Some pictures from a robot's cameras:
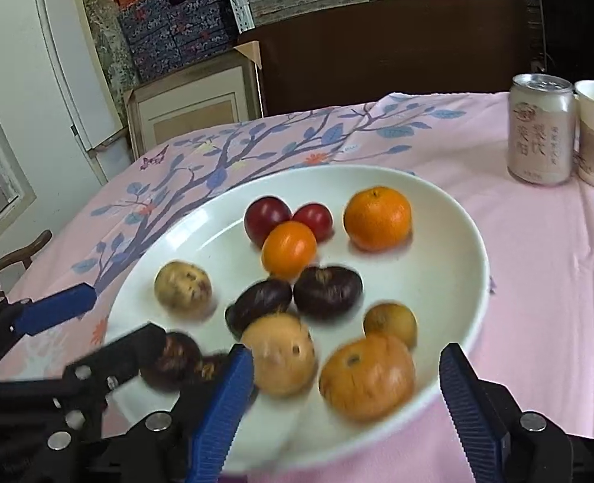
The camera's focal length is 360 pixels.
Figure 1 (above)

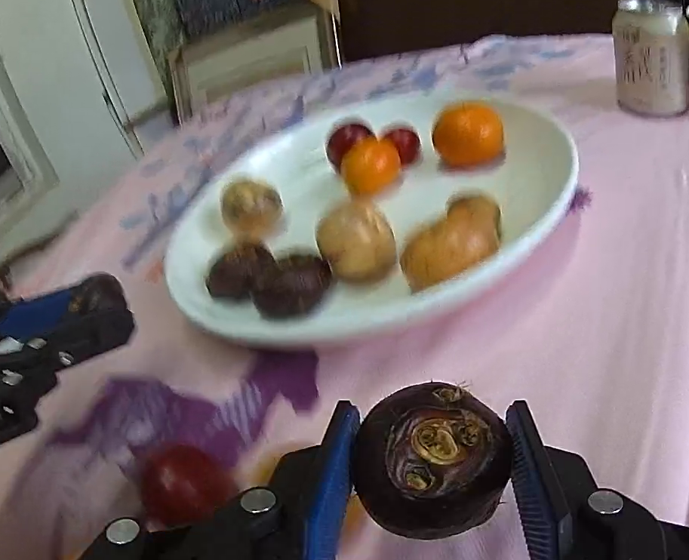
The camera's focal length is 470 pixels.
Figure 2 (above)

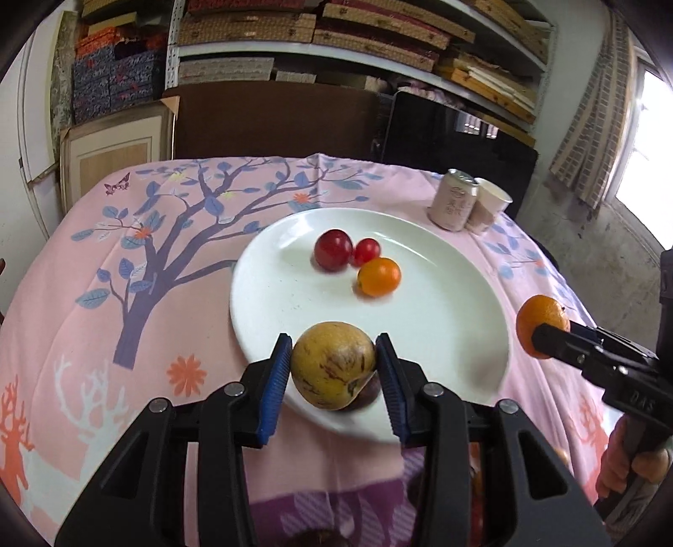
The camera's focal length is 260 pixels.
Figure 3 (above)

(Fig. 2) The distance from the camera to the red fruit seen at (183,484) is 15.1 cm.
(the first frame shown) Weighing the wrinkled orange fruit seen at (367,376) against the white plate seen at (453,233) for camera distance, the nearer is the wrinkled orange fruit.
